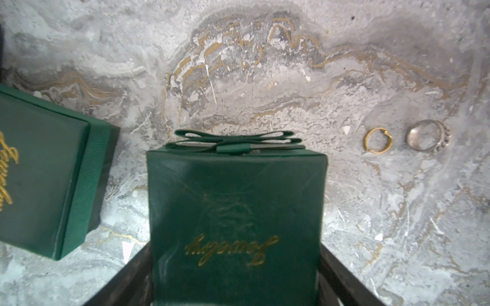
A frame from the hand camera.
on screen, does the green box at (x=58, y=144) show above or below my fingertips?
above
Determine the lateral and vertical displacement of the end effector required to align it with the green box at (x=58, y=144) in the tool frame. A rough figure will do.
left 0.10 m, up 0.05 m
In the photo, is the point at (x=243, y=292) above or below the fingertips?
below
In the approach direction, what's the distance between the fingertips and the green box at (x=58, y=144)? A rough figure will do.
roughly 0.03 m
